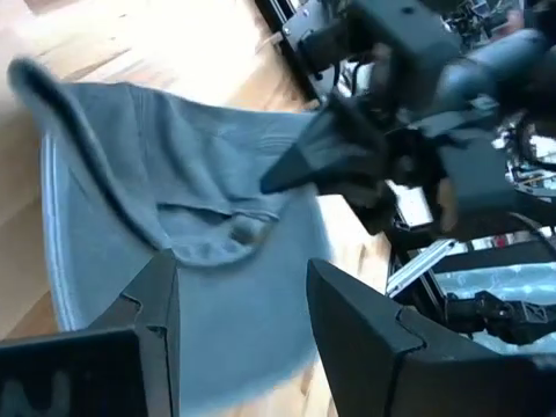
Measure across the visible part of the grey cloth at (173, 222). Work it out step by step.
Actual size ≈ 17.9 cm
Edges: (47, 248), (315, 194)
Apparent size = √((315 − 47)² + (248 − 194)²) = 273 px
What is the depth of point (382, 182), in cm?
27.6
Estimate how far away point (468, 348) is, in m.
0.063
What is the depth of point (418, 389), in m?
0.056
